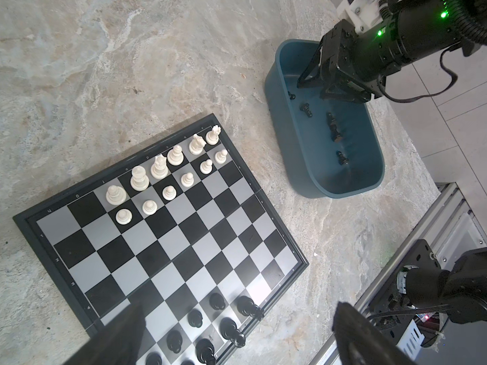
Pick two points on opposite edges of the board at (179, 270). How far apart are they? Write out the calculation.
True span ≈ 24.8 cm
Endpoints: (113, 165), (232, 352)
Span in the image = √((232 − 113)² + (352 − 165)²) = 222 px
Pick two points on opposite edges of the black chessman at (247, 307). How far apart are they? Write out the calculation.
True span ≈ 3.8 cm
Endpoints: (238, 298), (259, 320)
Span in the image = √((259 − 238)² + (320 − 298)²) = 30 px
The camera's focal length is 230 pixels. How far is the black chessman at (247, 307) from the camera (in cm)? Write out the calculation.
Depth = focal length × true span / span in the image = 230 × 3.8 / 30 = 29.1 cm
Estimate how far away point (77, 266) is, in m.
0.230
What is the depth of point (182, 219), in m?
0.279
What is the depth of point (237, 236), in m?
0.300
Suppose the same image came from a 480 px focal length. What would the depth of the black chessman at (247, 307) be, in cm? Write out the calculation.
Depth = focal length × true span / span in the image = 480 × 3.8 / 30 = 60.8 cm
